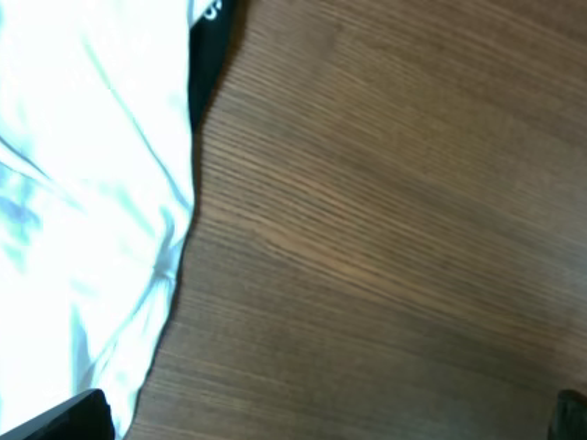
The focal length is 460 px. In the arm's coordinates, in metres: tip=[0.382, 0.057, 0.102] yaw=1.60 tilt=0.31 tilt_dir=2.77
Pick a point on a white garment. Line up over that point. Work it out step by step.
White garment: at (41, 190)
Where the gripper would land: (300, 283)
Gap right in the picture ~ -0.099 m
Gap up in the picture ~ 0.042 m
Picture right, in the arm's axes = (cos(yaw), sin(yaw)) = (cos(1.60), sin(1.60)) = (-0.029, 1.000)
Picture up, in the arm's axes = (-sin(yaw), cos(yaw)) = (-1.000, -0.029)
Move = gap right * picture right + gap up * picture up = -0.099 * (-0.029, 1.000) + 0.042 * (-1.000, -0.029) = (-0.039, -0.100) m
New position = tip + move = (0.382, 0.057) + (-0.039, -0.100) = (0.343, -0.043) m
Distance to move = sqrt((-0.039)**2 + (-0.100)**2) = 0.107 m
Lined up before moving (within 0.02 m)? 0.107 >= 0.02, so no
